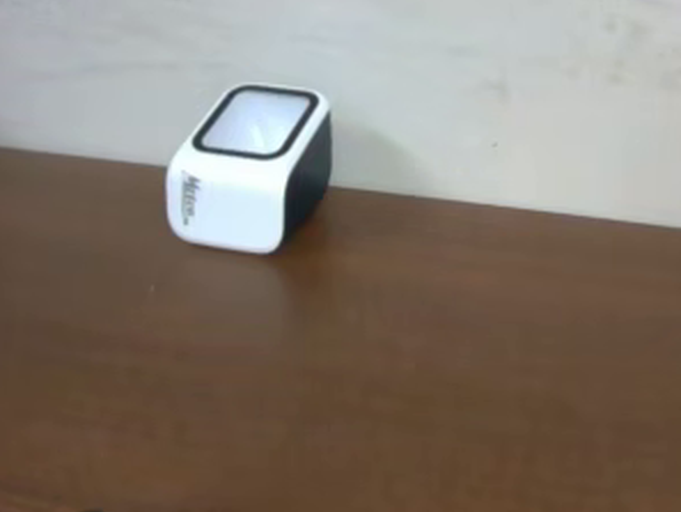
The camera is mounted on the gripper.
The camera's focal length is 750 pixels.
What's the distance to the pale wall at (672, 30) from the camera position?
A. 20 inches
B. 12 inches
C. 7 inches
A
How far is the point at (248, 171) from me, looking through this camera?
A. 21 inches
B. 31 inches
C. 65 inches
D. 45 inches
A
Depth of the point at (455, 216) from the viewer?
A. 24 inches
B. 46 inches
A
